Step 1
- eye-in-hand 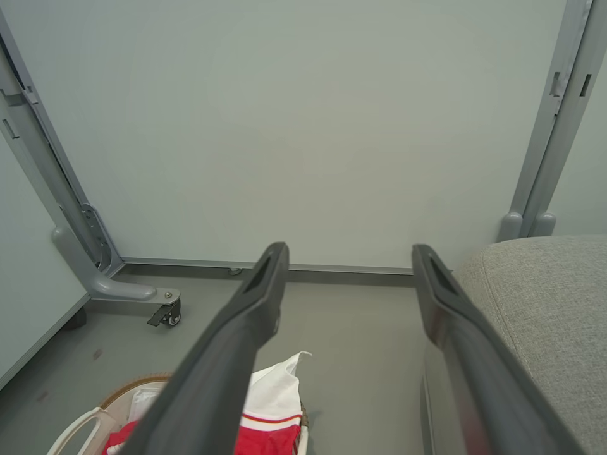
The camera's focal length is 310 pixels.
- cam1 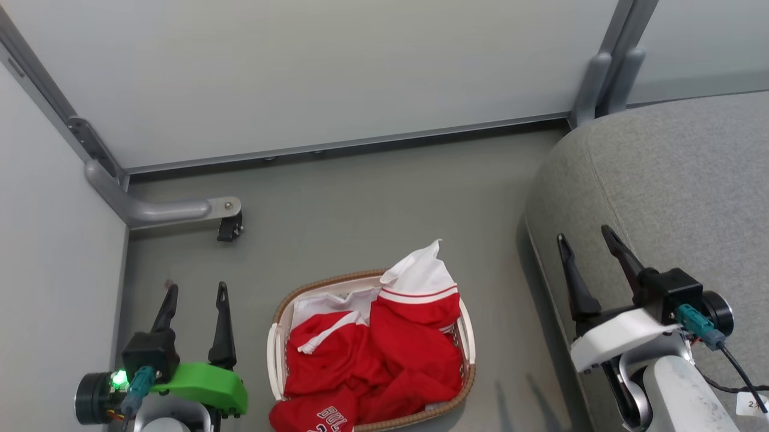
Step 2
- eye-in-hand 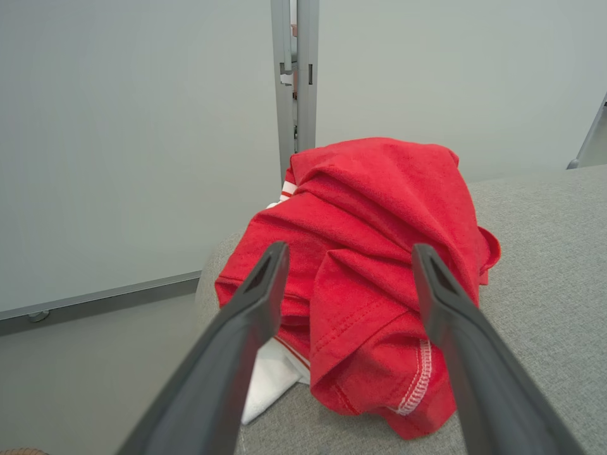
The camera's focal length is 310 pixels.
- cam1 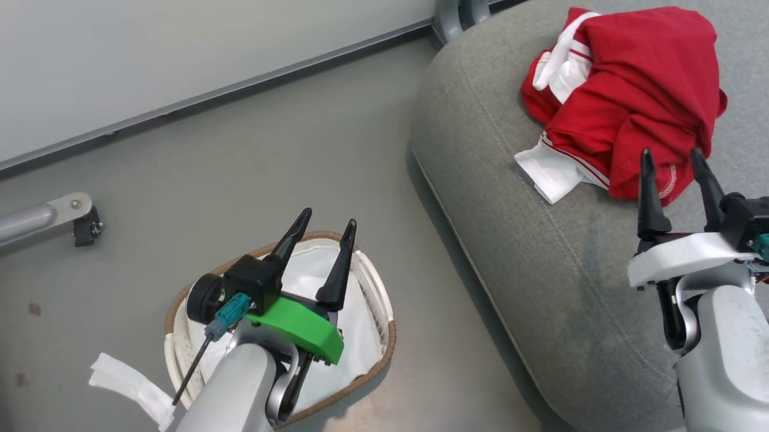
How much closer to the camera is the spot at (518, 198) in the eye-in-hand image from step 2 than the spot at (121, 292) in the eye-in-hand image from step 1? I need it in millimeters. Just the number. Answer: 310
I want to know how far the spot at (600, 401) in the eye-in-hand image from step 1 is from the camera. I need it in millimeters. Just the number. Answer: 184
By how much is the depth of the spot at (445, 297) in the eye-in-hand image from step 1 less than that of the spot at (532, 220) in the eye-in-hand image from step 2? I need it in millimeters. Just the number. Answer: 288
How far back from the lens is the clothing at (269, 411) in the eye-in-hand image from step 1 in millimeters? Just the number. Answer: 386
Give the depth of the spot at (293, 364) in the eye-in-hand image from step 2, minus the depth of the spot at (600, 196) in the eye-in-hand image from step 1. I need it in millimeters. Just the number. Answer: -296
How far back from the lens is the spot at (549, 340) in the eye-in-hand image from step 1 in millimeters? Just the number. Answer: 233
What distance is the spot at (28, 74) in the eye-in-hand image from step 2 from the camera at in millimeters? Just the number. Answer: 465
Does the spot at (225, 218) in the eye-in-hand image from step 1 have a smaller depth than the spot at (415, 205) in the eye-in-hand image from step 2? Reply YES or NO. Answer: NO
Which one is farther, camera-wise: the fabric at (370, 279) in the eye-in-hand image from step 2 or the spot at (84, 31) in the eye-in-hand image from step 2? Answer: spot at (84, 31) in the eye-in-hand image from step 2
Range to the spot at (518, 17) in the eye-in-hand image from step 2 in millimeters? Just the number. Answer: 617
